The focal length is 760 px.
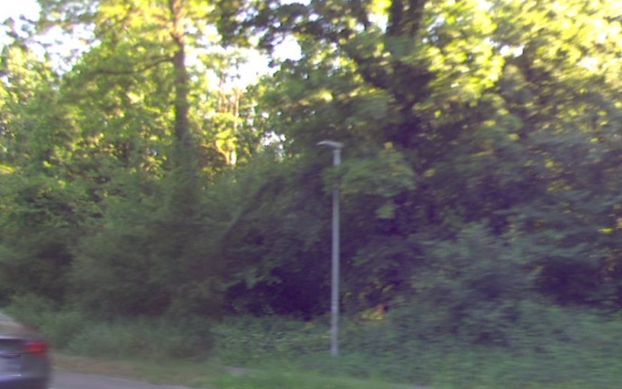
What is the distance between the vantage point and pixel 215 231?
2397 centimetres

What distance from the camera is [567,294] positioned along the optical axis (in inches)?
746

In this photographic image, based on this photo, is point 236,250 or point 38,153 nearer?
point 236,250

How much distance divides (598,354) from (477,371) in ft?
7.63

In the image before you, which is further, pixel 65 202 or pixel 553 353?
pixel 65 202

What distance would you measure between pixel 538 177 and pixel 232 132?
3694cm

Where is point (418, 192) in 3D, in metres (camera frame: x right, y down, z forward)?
(2.82, -0.05, 19.83)

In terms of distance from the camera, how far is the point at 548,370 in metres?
13.0

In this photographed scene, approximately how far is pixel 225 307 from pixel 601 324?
12049mm

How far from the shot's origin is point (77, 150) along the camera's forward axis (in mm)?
41813

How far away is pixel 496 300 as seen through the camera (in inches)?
621

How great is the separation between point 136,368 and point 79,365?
5827 millimetres

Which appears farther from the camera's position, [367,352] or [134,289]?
[367,352]

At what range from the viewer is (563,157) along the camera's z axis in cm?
1831

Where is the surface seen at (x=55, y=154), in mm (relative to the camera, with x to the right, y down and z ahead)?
(-12305, -1770, 40745)

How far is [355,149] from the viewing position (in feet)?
65.5

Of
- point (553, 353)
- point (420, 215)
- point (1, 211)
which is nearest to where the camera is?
point (553, 353)

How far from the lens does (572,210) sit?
1913cm

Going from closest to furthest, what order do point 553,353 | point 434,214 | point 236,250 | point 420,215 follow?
point 553,353
point 420,215
point 434,214
point 236,250

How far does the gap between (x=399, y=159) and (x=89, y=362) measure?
10.7m

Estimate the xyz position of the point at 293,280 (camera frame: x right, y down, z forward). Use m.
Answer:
(-0.53, 2.78, 25.56)

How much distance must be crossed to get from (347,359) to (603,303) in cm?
659

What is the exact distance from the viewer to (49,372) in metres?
8.00
